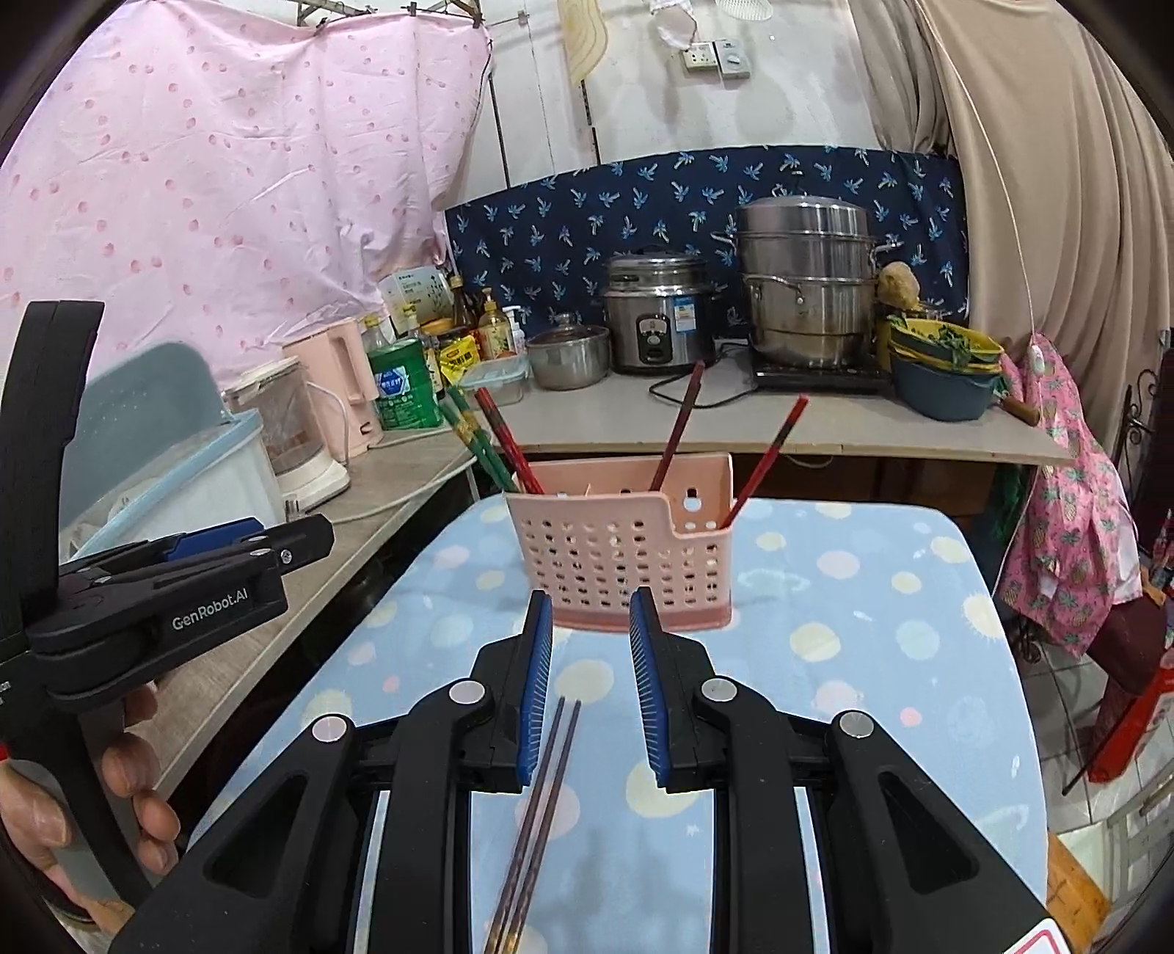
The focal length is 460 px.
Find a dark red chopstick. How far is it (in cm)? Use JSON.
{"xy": [483, 395], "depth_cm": 38.6}
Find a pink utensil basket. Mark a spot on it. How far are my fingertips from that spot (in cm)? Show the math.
Where the fingertips would meet: at (594, 618), depth: about 12.9 cm
Pink utensil basket: at (596, 538), depth: about 36.3 cm
Forward = object depth - fingertip depth = 36.3 - 12.9 = 23.4 cm
Right of the fingertips: about 0.4 cm
Down from the fingertips: about -0.1 cm
Straight-line distance = sqrt(forward^2 + right^2 + down^2) = sqrt(23.4^2 + 0.4^2 + (-0.1)^2) = 23.4 cm
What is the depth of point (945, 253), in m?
0.711
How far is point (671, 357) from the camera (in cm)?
90.7
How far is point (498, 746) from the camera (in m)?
0.068
